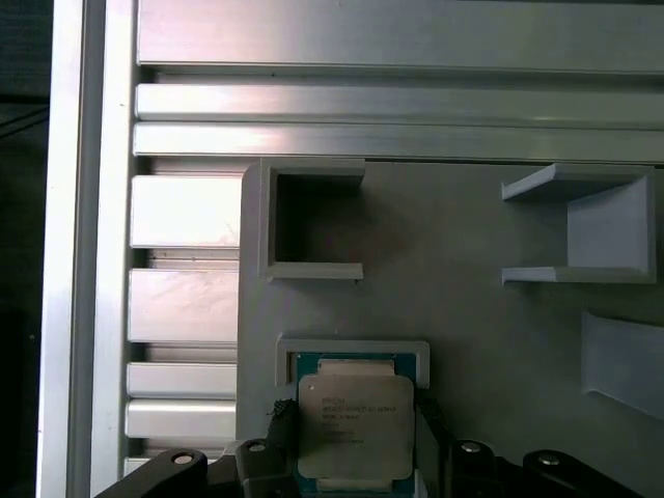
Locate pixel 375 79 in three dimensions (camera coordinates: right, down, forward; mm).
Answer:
(20, -76, 180)

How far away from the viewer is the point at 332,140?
0.18 m

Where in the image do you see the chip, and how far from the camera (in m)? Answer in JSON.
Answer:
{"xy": [355, 427], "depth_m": 0.149}

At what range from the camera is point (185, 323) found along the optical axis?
0.17 metres

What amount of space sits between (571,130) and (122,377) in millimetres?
220

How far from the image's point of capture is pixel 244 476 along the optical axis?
0.09 m

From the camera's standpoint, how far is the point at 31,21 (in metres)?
1.04

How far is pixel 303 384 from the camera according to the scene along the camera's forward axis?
15.1 centimetres

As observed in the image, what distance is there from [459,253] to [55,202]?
0.562 ft

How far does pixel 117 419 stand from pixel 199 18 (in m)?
0.18

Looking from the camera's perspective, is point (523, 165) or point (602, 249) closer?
point (602, 249)

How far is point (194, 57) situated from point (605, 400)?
22.5 centimetres

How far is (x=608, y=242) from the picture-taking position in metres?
0.14

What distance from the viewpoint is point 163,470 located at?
0.10 metres

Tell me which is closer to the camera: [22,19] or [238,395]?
[238,395]

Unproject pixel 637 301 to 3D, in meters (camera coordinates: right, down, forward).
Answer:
(0.127, 0.020, 0.168)

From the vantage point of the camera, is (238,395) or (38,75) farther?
(38,75)

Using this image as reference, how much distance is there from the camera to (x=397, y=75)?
0.18 m
